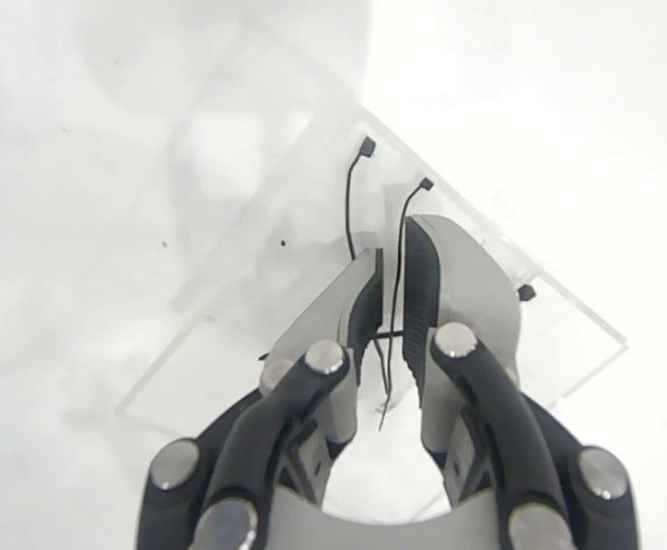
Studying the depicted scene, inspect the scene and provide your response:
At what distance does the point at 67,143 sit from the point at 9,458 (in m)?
0.126

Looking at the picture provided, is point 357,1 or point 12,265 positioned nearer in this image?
point 357,1

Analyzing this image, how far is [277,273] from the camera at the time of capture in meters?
0.137

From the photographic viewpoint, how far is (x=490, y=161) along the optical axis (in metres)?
0.119

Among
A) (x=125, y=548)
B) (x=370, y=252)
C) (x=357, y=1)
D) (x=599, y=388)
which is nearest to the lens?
(x=357, y=1)

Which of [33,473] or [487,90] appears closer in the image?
[487,90]

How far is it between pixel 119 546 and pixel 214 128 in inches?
7.50

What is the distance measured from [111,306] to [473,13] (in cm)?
13.9

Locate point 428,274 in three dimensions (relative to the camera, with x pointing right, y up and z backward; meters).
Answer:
(0.024, 0.001, -0.098)

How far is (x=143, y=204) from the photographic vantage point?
0.414 feet

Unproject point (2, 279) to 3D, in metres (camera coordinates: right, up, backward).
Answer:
(-0.097, 0.000, -0.138)

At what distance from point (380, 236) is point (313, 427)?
0.068 meters

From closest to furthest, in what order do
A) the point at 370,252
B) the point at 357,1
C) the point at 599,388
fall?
the point at 357,1 < the point at 370,252 < the point at 599,388

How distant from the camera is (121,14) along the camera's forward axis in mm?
103

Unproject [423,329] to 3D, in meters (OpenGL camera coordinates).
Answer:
(0.022, -0.013, -0.098)

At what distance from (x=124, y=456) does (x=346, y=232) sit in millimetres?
126

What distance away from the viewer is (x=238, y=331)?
149 mm

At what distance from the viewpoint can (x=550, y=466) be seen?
6.4 centimetres

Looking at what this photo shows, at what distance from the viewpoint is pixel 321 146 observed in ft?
0.385

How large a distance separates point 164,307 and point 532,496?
0.394 ft

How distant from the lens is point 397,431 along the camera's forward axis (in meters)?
0.175

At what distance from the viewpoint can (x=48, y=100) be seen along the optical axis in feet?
0.370

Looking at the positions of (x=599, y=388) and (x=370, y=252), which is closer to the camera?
(x=370, y=252)
